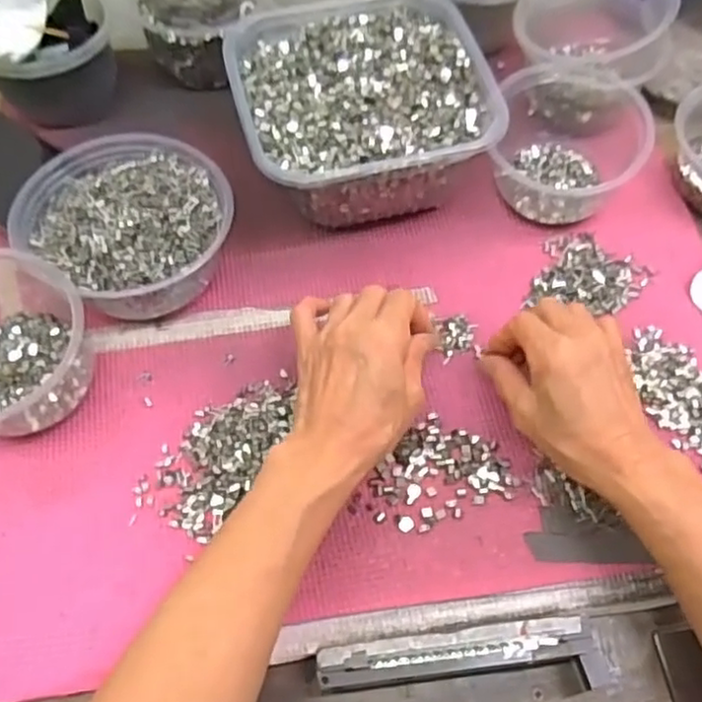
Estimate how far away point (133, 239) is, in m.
0.434
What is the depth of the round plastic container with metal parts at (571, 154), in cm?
50.5
